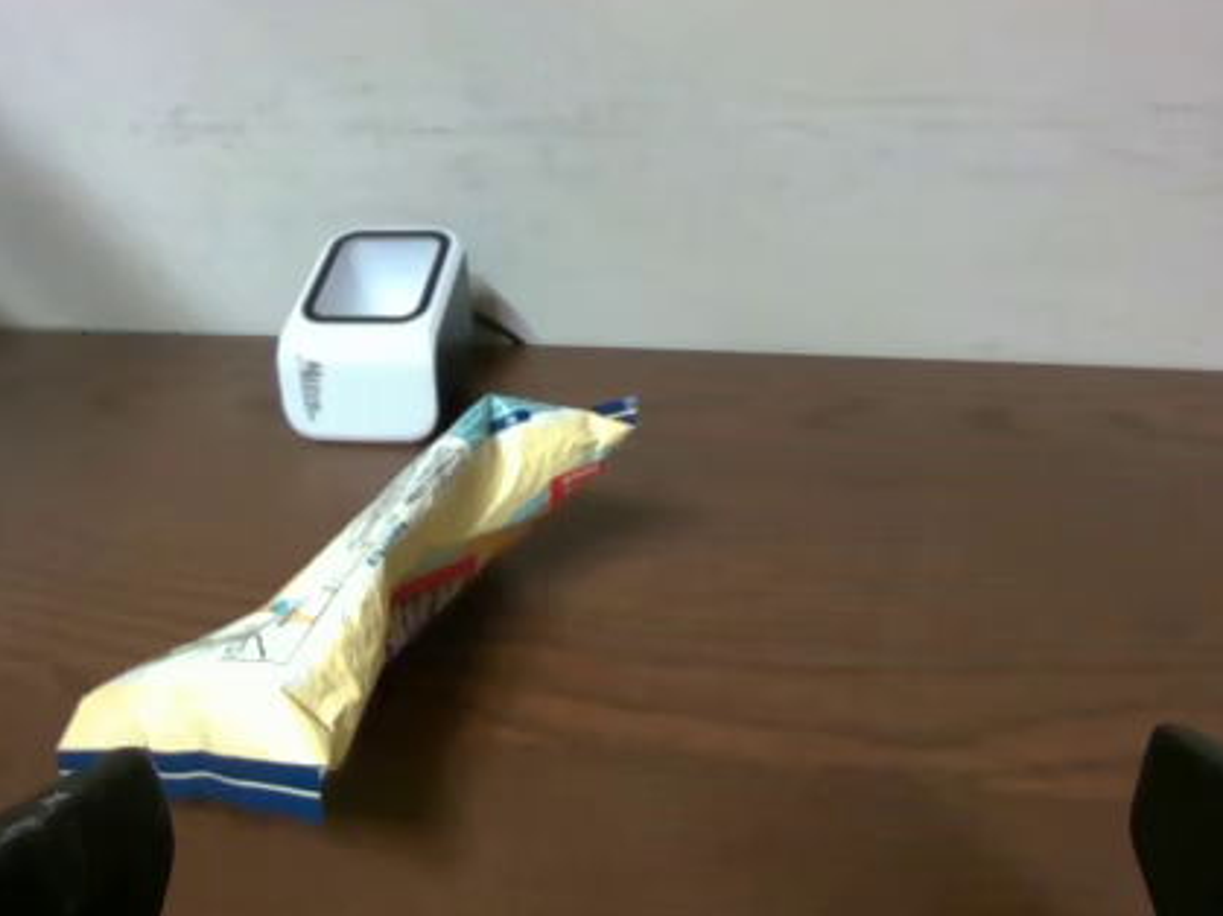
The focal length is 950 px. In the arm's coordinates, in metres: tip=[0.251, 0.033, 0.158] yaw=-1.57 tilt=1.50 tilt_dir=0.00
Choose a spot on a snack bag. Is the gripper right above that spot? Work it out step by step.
Snack bag: pixel (243, 707)
Spot straight below the gripper: below the image
Offset right in the image ≈ -0.116 m
Offset up in the image ≈ 0.138 m
Image right, in the arm's axes = (cos(yaw), sin(yaw)) = (cos(-1.57), sin(-1.57)) = (0.001, -1.000)
Image up, in the arm's axes = (-sin(yaw), cos(yaw)) = (1.000, 0.001)
Move = offset right × image right + offset up × image up = -0.116 × (0.001, -1.000) + 0.138 × (1.000, 0.001) = (0.138, 0.116) m
New position = tip + move = (0.251, 0.033) + (0.138, 0.116) = (0.389, 0.149) m
Distance to move = √(0.138² + 0.116²) = 0.180 m
Lined up (within 0.02 m)? 0.180 ≥ 0.02, so no
